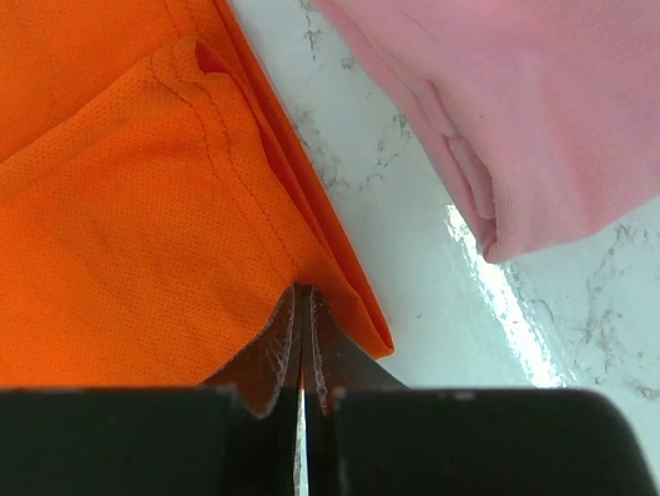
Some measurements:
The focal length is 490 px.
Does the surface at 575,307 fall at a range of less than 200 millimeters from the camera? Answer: Yes.
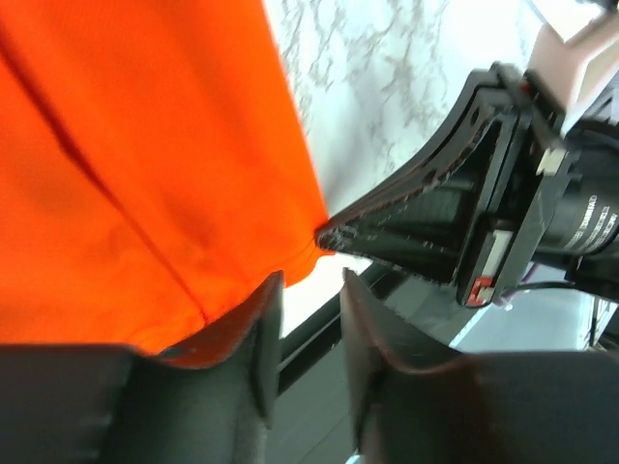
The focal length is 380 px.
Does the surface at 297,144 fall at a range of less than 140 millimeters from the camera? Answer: No.
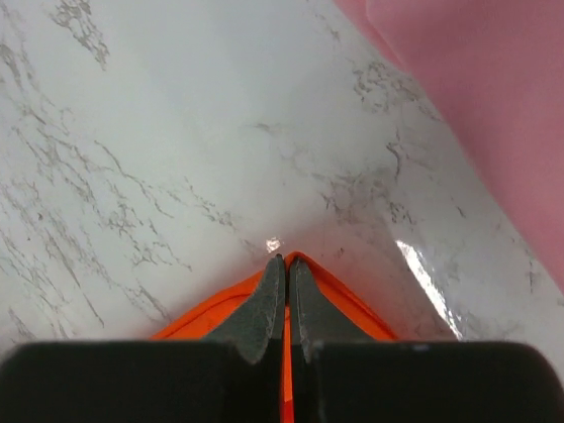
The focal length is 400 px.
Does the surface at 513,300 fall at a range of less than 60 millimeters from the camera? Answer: No.
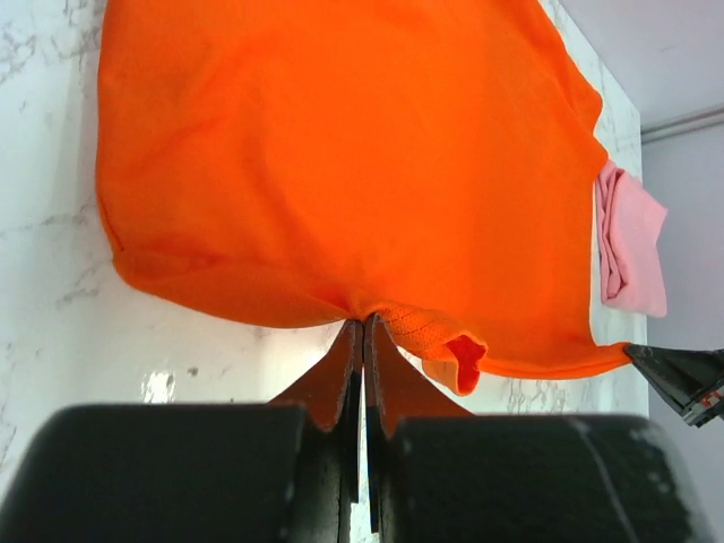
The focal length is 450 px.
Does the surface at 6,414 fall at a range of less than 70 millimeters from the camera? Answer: No.
